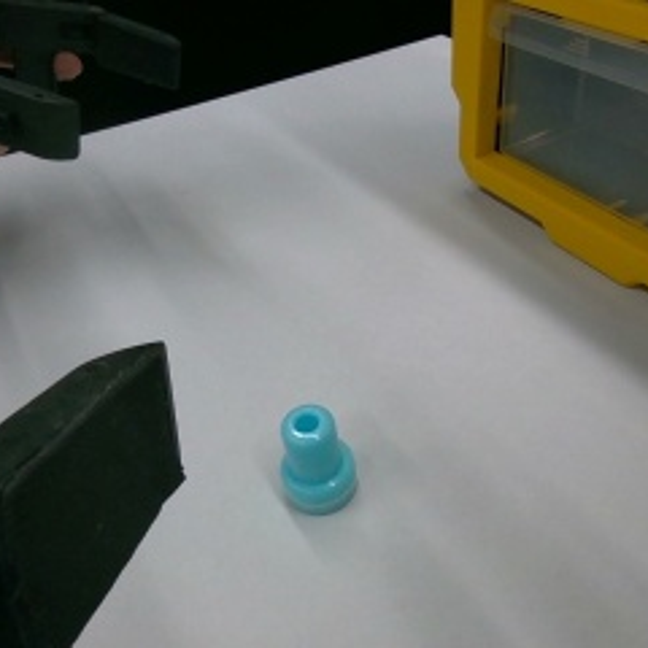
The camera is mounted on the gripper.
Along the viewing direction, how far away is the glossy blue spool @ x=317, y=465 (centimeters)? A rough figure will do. I'd estimate 19 cm.
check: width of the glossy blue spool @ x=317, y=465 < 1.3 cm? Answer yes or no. No.
